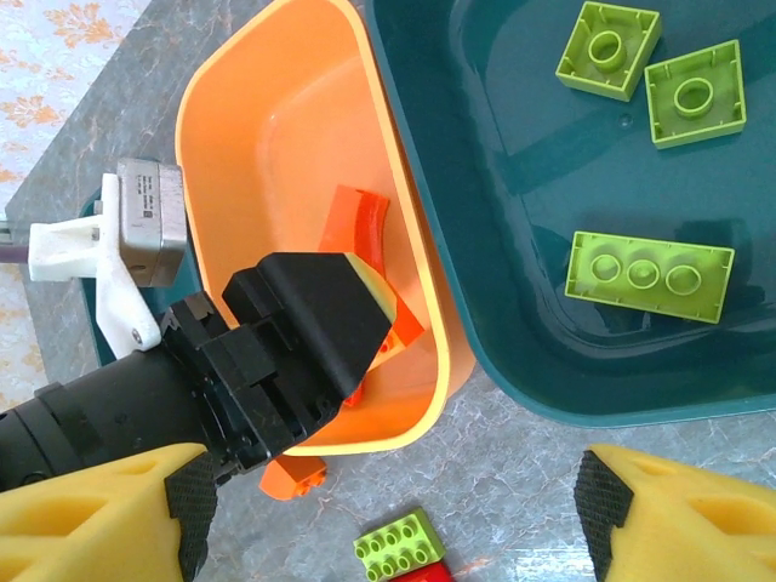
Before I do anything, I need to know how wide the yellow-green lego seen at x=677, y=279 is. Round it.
3 centimetres
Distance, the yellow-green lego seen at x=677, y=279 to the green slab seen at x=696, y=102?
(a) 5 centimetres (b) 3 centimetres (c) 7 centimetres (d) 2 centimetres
c
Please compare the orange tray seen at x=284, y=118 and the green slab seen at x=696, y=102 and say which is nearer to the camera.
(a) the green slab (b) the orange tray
a
